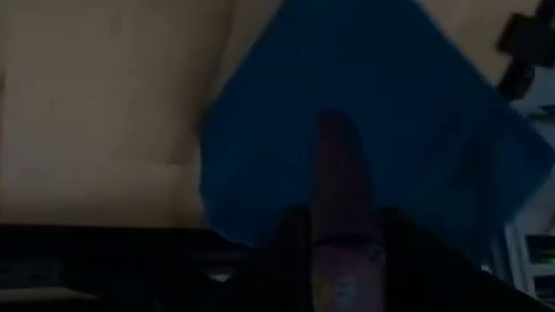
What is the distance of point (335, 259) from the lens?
0.273ft

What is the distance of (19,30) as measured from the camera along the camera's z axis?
18.4 centimetres

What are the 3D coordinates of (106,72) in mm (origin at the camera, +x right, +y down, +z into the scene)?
(-79, -38, 205)

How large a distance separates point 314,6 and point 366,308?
0.166m

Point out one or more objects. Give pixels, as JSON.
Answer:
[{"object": "purple block", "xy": [338, 174]}, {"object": "teal tray", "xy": [408, 81]}]

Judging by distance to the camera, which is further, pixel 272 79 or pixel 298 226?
pixel 272 79

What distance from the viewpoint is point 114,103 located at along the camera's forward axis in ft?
0.698

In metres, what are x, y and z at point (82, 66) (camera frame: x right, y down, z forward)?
(-0.088, -0.040, 0.200)

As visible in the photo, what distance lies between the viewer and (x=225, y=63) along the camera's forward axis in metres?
0.222

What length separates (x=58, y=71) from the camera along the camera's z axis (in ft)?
0.647

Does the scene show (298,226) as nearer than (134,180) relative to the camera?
Yes

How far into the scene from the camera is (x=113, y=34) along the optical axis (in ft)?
0.647

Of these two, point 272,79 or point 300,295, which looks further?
point 272,79

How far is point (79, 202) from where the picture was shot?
0.763ft

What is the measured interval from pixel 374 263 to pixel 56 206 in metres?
0.196

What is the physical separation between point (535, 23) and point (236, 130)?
21.0 centimetres

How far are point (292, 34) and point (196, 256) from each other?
13.7 centimetres

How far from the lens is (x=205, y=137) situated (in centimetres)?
23.4
